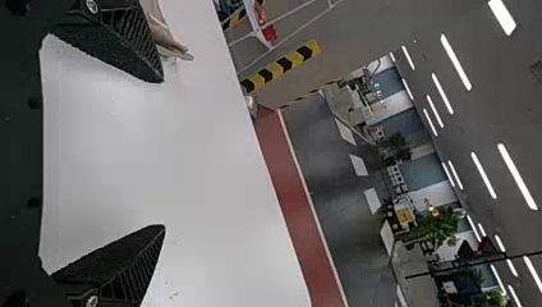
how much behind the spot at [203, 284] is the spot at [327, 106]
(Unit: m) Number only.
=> 6.49
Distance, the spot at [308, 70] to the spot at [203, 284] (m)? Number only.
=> 2.40
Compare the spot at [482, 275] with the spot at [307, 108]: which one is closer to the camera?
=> spot at [307, 108]
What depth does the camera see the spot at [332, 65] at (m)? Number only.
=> 2.55
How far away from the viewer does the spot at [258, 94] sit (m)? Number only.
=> 2.63
